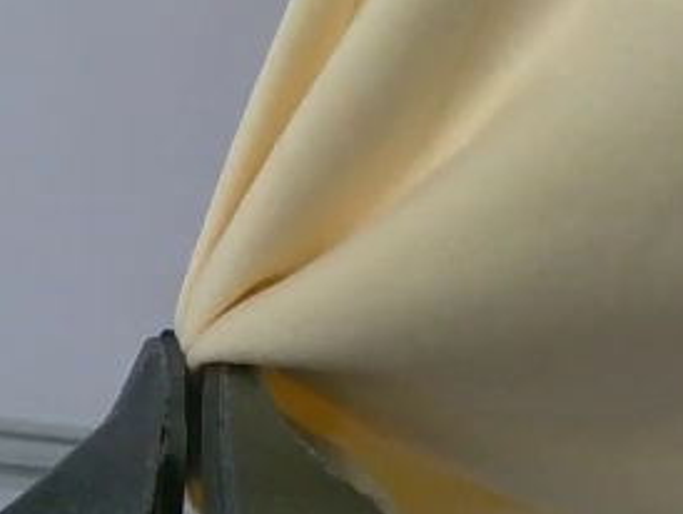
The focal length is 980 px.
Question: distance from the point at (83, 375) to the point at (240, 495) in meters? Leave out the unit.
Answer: 0.50

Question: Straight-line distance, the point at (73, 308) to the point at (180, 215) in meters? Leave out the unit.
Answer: 0.08

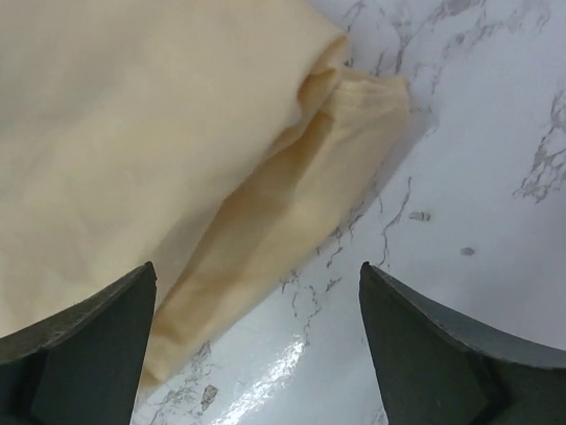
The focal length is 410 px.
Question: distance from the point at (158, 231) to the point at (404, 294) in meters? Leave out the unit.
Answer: 0.10

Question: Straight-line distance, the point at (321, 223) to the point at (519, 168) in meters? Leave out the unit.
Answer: 0.09

